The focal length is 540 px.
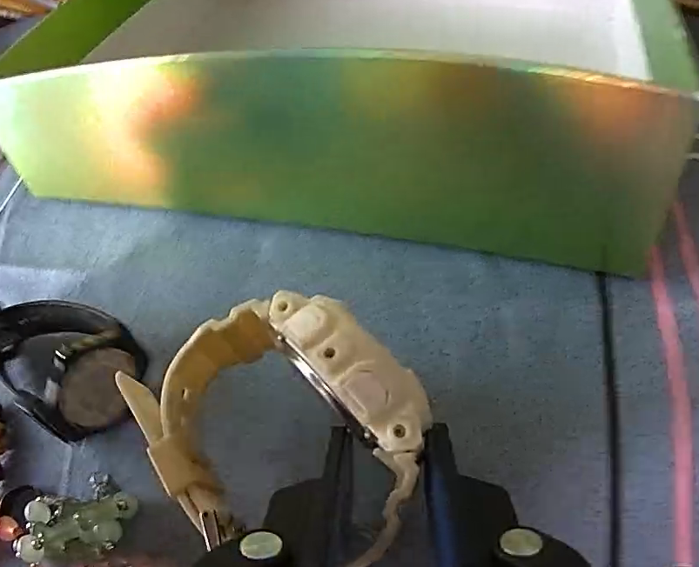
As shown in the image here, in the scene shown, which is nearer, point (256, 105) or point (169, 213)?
point (256, 105)

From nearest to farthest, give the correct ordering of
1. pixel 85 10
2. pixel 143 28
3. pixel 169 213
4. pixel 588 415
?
pixel 588 415
pixel 169 213
pixel 85 10
pixel 143 28

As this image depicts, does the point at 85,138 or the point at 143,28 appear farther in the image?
the point at 143,28

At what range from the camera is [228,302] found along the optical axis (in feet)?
0.591

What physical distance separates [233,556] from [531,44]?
26.3 cm

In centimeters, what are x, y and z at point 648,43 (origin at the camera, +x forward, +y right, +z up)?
(16.9, 11.3, 9.5)

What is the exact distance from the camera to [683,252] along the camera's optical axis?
0.529 ft

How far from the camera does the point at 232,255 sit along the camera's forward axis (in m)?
0.193

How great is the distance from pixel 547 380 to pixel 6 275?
0.228 metres

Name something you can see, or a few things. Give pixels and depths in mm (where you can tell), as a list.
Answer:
- black watch (87, 385): 145 mm
- cream watch (366, 376): 107 mm
- green box (366, 150): 153 mm
- dark cord (610, 403)

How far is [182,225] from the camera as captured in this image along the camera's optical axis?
0.681 ft

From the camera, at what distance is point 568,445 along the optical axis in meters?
0.132

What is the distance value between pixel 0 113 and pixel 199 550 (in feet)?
0.630

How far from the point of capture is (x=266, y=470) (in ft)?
0.468

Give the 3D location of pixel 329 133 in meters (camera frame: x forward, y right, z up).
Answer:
(0.151, -0.006, 0.043)

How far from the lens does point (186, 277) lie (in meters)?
0.190

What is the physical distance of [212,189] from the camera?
19.0 cm

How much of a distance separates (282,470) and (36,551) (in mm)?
77
